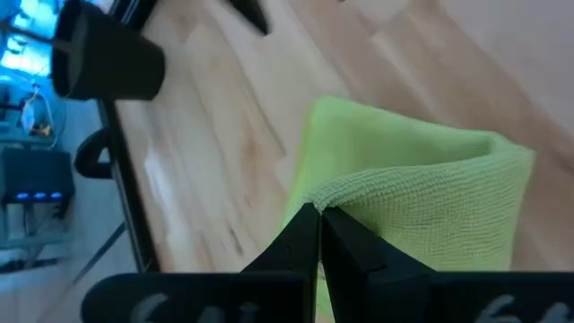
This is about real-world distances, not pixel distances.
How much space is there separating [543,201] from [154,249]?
398 millimetres

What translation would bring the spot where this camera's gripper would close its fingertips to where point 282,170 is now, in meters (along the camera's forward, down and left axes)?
(0.150, -0.014, 0.016)

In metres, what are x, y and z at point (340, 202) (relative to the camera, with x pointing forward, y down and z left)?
(0.101, 0.013, -0.018)

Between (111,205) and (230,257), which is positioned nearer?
(230,257)

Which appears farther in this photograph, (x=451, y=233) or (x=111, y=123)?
(x=111, y=123)

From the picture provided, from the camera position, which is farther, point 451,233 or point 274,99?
point 274,99

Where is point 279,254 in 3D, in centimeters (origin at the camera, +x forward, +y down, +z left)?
(6.6, 2.0, 0.2)

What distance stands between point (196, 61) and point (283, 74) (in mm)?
139

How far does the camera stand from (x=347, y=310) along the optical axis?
71 millimetres

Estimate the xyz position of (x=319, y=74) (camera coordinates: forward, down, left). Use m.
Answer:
(0.241, -0.076, -0.025)

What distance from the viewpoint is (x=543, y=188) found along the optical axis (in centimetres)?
15.4

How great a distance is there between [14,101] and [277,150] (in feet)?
15.52

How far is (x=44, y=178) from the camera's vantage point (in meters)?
2.69

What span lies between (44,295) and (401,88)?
4.23 meters

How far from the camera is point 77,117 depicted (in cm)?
282.5

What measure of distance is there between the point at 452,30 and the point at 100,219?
110.91 inches

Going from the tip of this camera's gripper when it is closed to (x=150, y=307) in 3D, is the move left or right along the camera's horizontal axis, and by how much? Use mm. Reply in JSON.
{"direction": "left", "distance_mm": 28}

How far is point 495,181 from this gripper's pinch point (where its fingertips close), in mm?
82

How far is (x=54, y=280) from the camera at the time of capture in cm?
295.5

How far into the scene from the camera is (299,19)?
256 mm

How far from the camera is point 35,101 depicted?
3310 millimetres

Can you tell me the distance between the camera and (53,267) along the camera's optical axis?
299.4cm

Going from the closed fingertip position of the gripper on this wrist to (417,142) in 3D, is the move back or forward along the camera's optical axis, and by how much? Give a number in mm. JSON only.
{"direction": "forward", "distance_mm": 77}

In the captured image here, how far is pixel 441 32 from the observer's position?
7.36 inches

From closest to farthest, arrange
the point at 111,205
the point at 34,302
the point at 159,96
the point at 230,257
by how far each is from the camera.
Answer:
the point at 230,257
the point at 159,96
the point at 111,205
the point at 34,302

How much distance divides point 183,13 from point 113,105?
0.21 metres

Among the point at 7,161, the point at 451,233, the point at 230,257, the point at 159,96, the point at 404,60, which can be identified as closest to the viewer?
the point at 451,233
